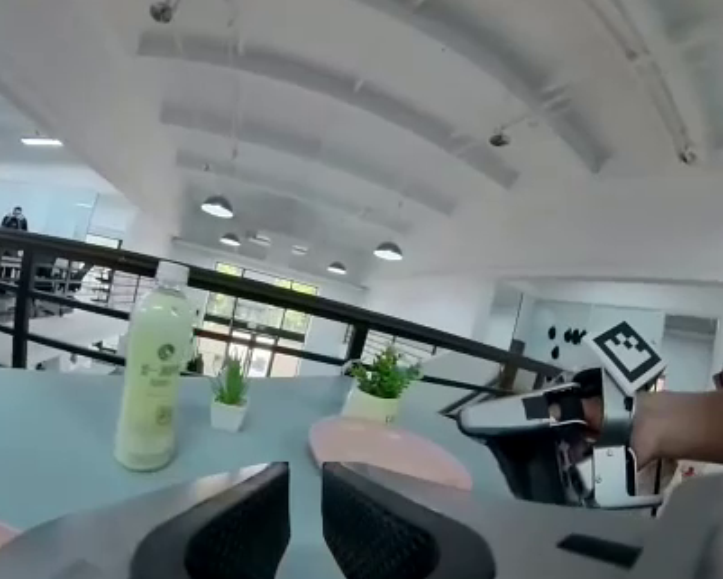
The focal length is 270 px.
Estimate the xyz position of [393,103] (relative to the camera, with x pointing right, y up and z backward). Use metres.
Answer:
(0.498, 2.414, -3.334)

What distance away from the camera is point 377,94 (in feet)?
10.61

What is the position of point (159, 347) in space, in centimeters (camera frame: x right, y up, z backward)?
(-17.9, -4.8, -19.6)

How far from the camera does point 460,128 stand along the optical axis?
3.52m

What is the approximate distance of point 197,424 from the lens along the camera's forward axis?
12.41 inches

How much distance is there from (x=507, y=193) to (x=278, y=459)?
17.747ft

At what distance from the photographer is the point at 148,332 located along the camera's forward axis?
0.19m

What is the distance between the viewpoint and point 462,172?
4427mm

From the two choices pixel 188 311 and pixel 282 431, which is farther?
pixel 282 431

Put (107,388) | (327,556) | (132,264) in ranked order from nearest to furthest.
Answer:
(327,556), (107,388), (132,264)

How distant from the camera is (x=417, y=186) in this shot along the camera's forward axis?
498.9cm

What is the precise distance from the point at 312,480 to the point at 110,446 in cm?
25.0

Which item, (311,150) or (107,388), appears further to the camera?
(311,150)

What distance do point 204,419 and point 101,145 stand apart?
13.432 feet

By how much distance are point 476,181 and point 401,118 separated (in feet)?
5.83

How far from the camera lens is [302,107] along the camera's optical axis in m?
3.56

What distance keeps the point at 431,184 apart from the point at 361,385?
4971 millimetres

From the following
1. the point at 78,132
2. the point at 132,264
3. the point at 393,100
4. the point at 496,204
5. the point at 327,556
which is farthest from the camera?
the point at 496,204

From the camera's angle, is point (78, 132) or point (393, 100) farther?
point (393, 100)

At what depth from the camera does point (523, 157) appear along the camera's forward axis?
361.2cm

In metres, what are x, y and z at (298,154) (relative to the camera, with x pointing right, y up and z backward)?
(-1.009, 2.378, -4.487)

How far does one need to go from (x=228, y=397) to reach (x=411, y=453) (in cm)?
32.2

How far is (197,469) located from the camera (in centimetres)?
22.3
